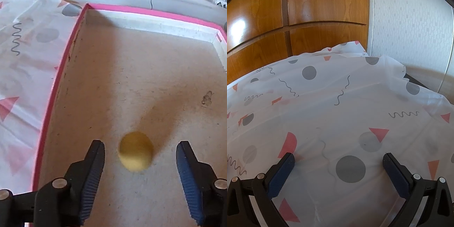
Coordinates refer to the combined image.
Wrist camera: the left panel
- In the real world, how wide is the small yellow fruit @ (135, 151)? No need to be exact. Tell me briefly.
- Just about 0.03 m.
- What depth does the camera see the small yellow fruit @ (135, 151) at? No need to be exact. Tell me briefly.
- Looks like 0.13 m.
